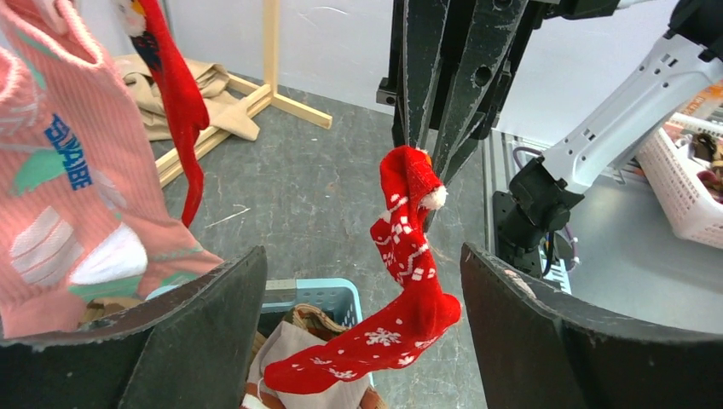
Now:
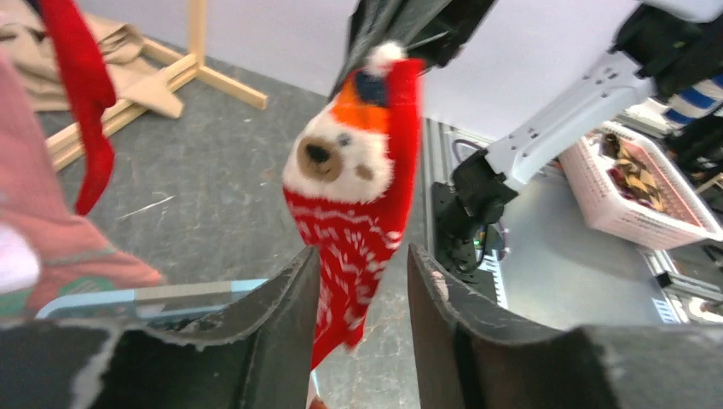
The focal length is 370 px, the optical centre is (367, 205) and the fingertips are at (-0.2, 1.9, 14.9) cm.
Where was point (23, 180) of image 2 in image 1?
[138, 188]
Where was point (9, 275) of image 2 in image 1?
[125, 264]
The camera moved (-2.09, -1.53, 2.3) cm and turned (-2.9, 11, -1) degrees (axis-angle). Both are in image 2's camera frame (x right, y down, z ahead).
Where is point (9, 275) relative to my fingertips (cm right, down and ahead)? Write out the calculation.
Match in image 1: (125, 264)
Lens distortion: small
Corrected for the turn = (125, 264) rotated by (2.9, -11, 1) degrees = (9, 247)
Disparity in y = 247 − 275 = -28 px
Pixels from centre = 247 − 205 = 42 px
Depth = (focal length × move down − pixels from centre × move ahead) ÷ disparity = (370 × (-1.53) − 42 × 2.3) ÷ (-28) = (-566.1 − 96.6) ÷ (-28) = -662.7 ÷ (-28) = 23.7 cm
Right of the camera ≈ -23.2 cm
Down from the camera ≈ 4.5 cm
Offset = (right, down, depth) − fingertips = (-23.2, 4.5, 23.7) − (-0.2, 1.9, 14.9) = (-23.0, 2.6, 8.8) cm
Between the fingers? no
